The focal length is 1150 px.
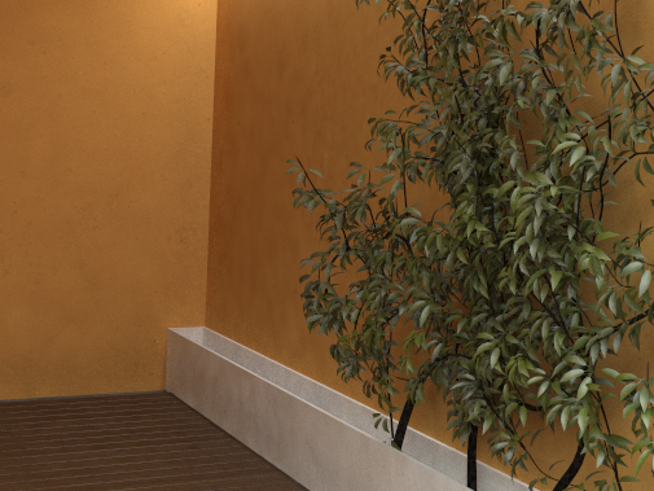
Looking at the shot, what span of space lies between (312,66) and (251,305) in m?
1.55

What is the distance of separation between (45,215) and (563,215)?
14.2ft

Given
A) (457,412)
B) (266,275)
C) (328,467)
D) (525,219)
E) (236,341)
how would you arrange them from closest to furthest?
(525,219) → (457,412) → (328,467) → (266,275) → (236,341)

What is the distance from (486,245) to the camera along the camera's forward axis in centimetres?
364

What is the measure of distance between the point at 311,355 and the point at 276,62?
1.67 m

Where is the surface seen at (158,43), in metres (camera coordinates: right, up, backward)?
(-1.06, 1.27, -7.24)

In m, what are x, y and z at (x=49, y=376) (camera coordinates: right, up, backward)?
(-1.69, -0.79, -7.17)

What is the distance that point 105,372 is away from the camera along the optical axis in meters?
7.31

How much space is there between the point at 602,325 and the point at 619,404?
10.5 inches

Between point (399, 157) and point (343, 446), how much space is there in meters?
1.60

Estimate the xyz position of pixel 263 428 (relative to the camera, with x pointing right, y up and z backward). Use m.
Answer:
(-0.32, -0.93, -5.93)

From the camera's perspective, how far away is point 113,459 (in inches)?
229

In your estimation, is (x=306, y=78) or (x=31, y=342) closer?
(x=306, y=78)

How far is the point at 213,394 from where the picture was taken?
6.64 metres

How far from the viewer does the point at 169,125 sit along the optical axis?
7.32 metres

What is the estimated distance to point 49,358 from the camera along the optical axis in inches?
282

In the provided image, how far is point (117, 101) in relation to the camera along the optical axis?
717 centimetres

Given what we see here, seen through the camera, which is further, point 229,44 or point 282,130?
point 229,44

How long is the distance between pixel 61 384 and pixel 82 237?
91cm

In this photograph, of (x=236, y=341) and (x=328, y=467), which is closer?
(x=328, y=467)

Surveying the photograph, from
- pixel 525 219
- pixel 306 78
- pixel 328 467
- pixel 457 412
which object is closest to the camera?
pixel 525 219

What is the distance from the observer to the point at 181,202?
7410 mm

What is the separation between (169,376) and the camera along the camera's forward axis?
7.41 metres
